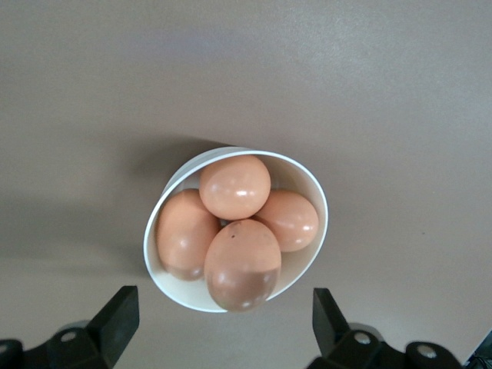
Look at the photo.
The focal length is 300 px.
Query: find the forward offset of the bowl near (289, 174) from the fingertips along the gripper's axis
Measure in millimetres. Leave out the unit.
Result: 42
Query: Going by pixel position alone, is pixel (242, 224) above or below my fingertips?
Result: above
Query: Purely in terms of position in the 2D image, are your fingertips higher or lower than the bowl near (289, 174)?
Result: lower
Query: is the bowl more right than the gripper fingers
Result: yes
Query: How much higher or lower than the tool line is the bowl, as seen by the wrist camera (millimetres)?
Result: up 63
